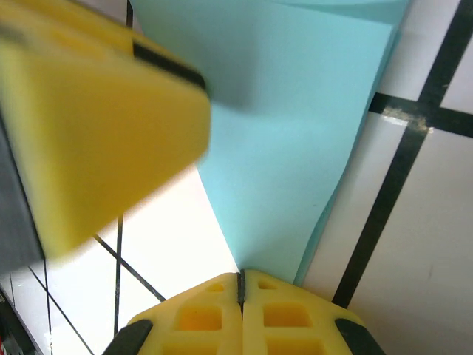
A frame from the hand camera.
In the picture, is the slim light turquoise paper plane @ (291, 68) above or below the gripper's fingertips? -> Above.
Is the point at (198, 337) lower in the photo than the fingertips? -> Yes.
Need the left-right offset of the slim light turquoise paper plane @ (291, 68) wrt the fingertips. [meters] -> Right: 0.011 m.
